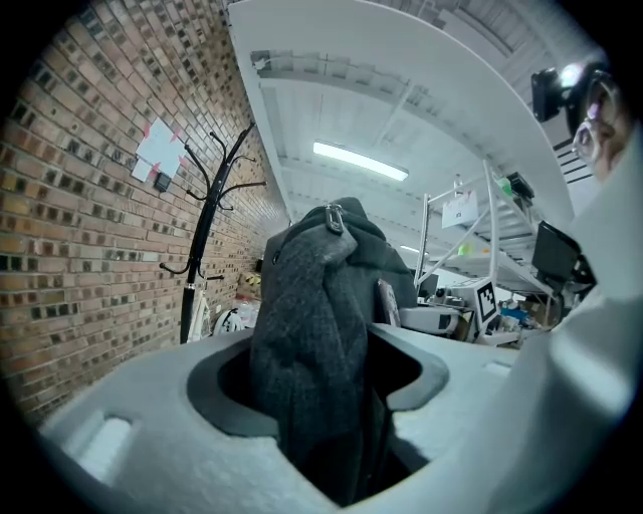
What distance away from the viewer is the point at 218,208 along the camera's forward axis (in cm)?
116.9

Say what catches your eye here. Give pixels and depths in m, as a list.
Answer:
- coat rack [204,226]: 0.527 m

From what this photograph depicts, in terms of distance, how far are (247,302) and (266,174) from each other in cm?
187.7

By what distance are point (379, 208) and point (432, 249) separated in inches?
99.04

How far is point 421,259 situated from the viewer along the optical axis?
1.038m

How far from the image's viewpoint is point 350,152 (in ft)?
4.708

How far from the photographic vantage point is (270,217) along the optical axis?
2.747 meters

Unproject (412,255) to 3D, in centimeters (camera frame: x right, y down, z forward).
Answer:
(297.2, -0.5, 454.7)

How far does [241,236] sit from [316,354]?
201.7 cm

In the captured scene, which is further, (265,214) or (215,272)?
(265,214)

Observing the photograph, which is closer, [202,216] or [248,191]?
[202,216]

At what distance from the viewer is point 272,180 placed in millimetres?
2240

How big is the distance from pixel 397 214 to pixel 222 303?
12.896 feet

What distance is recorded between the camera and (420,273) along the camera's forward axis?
1033mm

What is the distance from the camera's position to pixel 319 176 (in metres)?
2.539

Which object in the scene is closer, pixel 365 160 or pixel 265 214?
pixel 365 160

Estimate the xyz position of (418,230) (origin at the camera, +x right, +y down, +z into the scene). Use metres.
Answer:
(2.833, -0.743, 3.982)

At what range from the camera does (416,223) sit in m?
3.539
